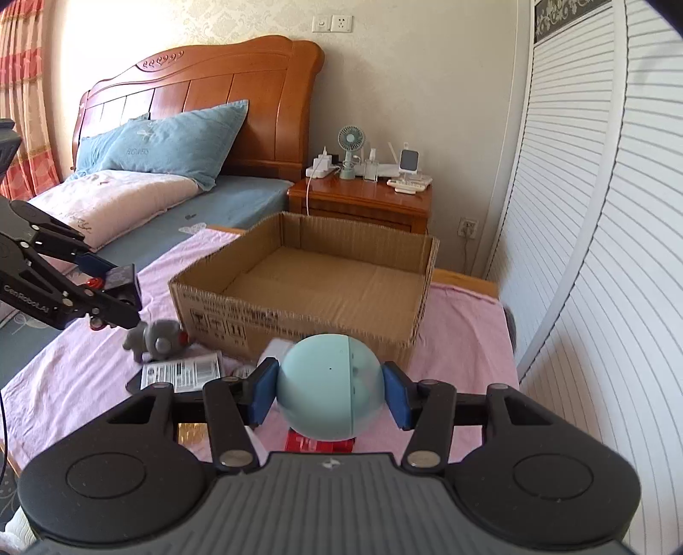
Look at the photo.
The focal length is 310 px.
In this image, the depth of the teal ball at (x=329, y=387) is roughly 4.5 in.
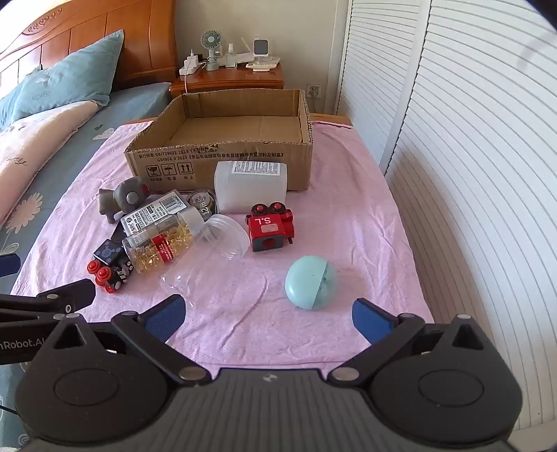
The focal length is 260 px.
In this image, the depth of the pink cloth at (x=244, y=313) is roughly 9.7 in.
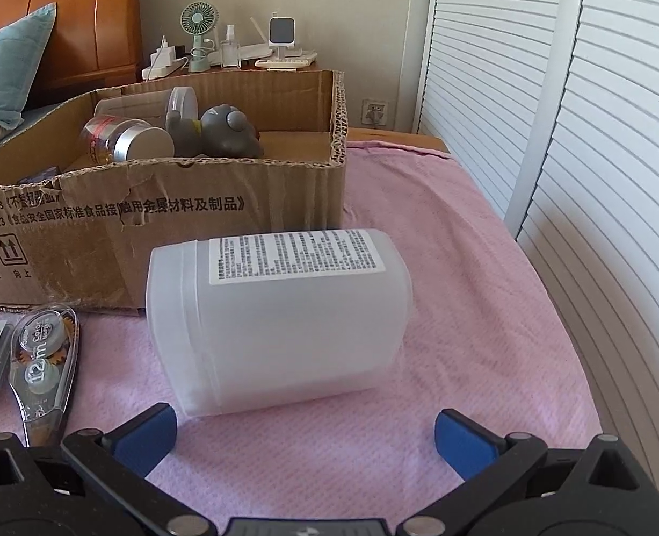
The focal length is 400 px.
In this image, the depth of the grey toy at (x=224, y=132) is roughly 10.9 in.
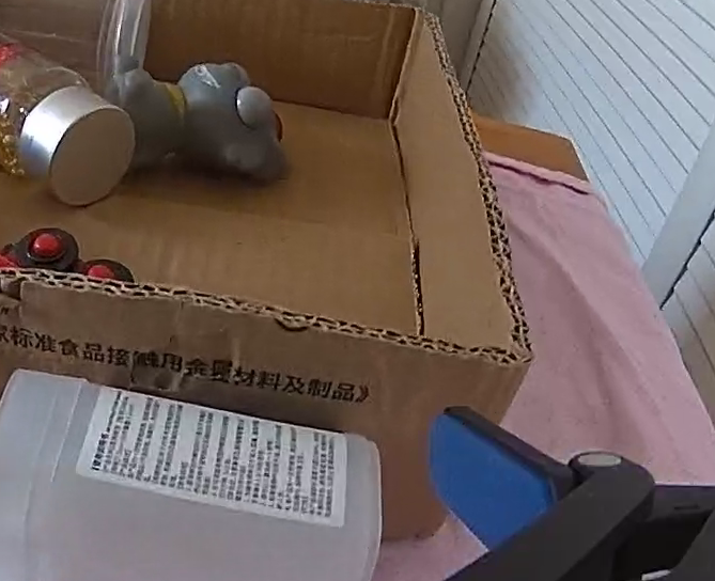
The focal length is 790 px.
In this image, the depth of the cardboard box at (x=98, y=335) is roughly 6.6 in.
